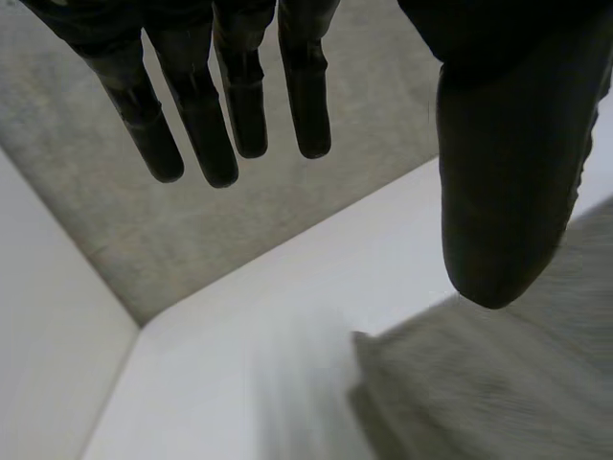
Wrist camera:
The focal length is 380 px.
Prompt: i need the depth for the point near (239,326)
I need it in centimetres.
Response: 43.7

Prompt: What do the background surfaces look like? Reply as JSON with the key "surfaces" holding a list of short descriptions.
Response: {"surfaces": ["plain white surfaces", "mottled grey surface"]}

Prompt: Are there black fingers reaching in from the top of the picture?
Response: Yes, several.

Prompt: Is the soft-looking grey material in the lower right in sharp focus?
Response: No, it's blurry.

Prompt: Checking: how far is the point at (8,166) from my camera right now? I need it in centimetres.
Response: 51.2

